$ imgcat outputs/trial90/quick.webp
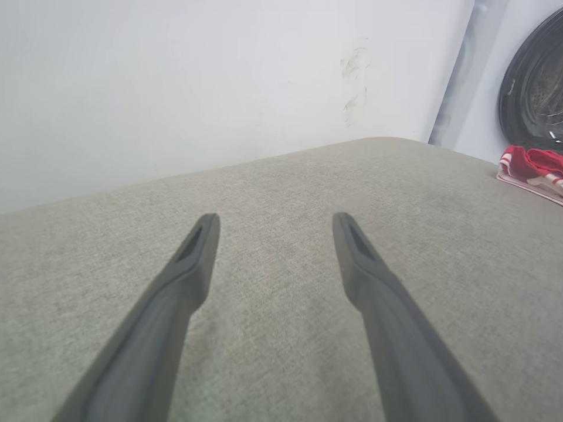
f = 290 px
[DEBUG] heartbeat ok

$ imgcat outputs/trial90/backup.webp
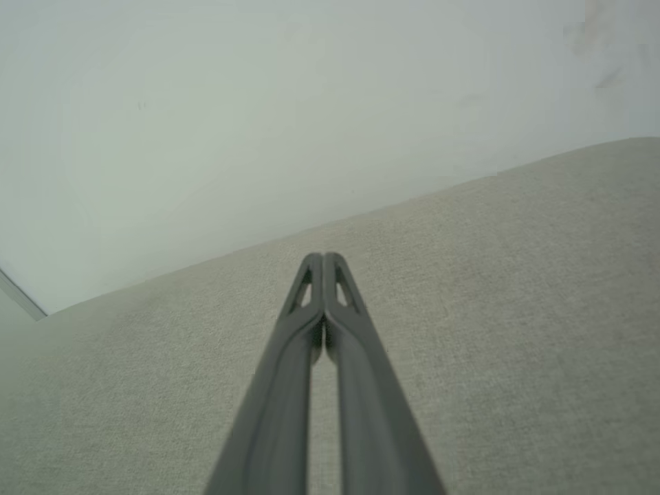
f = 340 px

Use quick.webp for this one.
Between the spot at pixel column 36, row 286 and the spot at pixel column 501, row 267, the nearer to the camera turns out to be the spot at pixel column 36, row 286.
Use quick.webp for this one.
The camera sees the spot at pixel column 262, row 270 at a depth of 177 millimetres.
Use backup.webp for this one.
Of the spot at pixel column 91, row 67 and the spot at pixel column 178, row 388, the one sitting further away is the spot at pixel column 91, row 67.
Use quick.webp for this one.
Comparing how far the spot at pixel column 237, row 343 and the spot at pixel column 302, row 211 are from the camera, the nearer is the spot at pixel column 237, row 343.
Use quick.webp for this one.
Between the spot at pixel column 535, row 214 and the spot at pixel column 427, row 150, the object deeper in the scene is the spot at pixel column 427, row 150.
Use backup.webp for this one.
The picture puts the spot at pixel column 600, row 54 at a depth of 501 millimetres.
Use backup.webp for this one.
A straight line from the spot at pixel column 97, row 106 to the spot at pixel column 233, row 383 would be 613 millimetres long.
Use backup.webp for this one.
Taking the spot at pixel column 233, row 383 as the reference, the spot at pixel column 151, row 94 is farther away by 312 millimetres.
